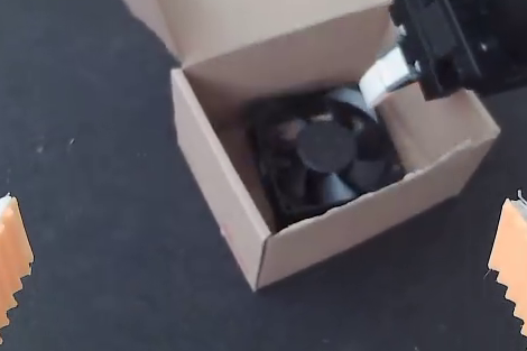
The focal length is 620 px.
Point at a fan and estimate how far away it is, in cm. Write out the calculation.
Pixel: (323, 149)
Opposite edges: (258, 168), (382, 124)
Span in pixels = √((382 − 258)² + (168 − 124)²) = 132 px
Physical span ≈ 9.3 cm
Depth = focal length × physical span / span in pixels = 620 × 9.3 / 132 = 43.7 cm
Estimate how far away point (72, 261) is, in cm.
39.6
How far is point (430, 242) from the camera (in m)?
0.429
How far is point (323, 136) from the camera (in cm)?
42.3
